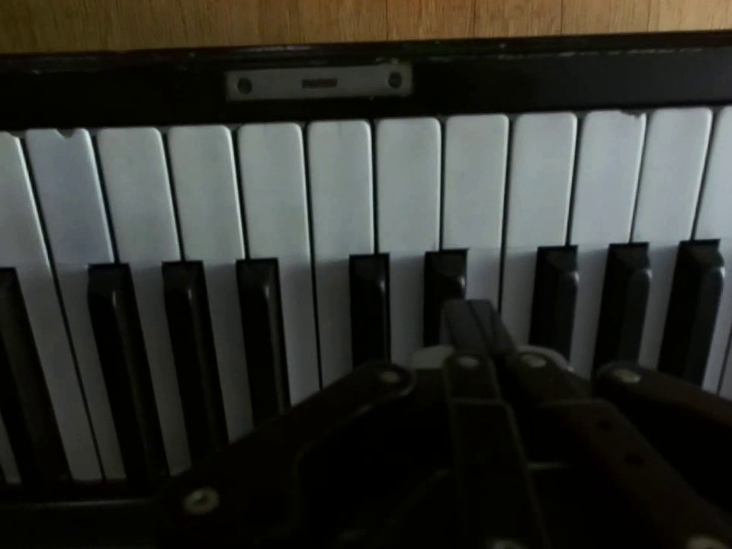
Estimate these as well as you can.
what is distance between the point at x=445, y=160 and the point at x=512, y=171
Give it in inches. 0.9 in
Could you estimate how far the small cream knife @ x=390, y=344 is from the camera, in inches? I can't tell, because I don't see any small cream knife.
How far from the camera would you say the black key @ x=444, y=275 is, in inches? 8.0 in
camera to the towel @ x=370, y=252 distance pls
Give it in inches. No towel in view, so I can't say.
How far away does the point at x=673, y=131 sit from the point where this was shot, in inches? 7.7 in
